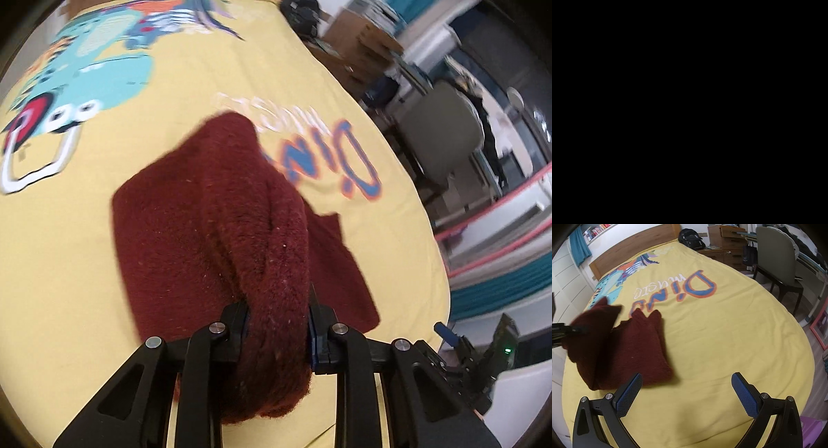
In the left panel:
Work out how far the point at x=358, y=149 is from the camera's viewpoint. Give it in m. Around 0.555 meters.
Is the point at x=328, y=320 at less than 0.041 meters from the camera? No
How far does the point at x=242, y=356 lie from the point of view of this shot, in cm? Maybe 6.6 centimeters.
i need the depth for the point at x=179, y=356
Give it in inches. Approximately 2.5 inches.
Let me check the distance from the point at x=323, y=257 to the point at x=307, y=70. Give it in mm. Around 828 millimeters, point to point.
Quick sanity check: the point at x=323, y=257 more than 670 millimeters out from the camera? No
